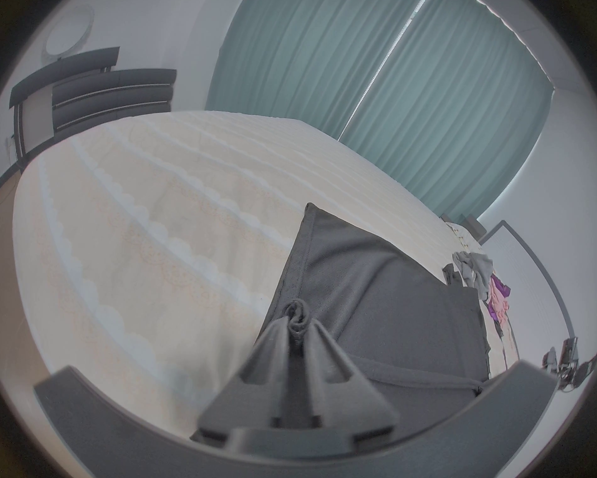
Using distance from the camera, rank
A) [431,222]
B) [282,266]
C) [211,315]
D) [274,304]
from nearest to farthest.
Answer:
[211,315]
[274,304]
[282,266]
[431,222]

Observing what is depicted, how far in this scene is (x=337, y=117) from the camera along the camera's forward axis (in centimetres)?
127.0

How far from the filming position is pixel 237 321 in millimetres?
108

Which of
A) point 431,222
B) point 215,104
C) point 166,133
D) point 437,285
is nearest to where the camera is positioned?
point 166,133

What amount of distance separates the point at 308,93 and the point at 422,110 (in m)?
1.050

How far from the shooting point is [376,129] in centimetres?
121.1

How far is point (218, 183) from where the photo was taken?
0.198m

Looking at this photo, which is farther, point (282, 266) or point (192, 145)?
point (192, 145)

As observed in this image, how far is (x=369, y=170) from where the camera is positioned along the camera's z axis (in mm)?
799

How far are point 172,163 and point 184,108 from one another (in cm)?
240.8

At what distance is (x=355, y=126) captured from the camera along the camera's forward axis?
4.139 ft

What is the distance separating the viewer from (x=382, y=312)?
0.544 ft

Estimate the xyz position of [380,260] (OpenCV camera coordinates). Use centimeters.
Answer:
(12.2, 3.2, 22.7)

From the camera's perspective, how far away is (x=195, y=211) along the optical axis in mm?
153

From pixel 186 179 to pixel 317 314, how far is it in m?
0.216

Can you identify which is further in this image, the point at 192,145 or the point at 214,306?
the point at 192,145

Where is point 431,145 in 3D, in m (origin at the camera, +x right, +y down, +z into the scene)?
(1.206, -0.845, 1.097)

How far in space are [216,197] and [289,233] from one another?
0.098 m

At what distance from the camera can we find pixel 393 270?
0.232 metres

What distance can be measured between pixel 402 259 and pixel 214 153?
1.268 feet

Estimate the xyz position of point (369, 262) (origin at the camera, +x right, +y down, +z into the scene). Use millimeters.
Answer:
(96, 32, 210)

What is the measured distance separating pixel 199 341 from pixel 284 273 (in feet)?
0.300

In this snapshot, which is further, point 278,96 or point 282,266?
point 278,96
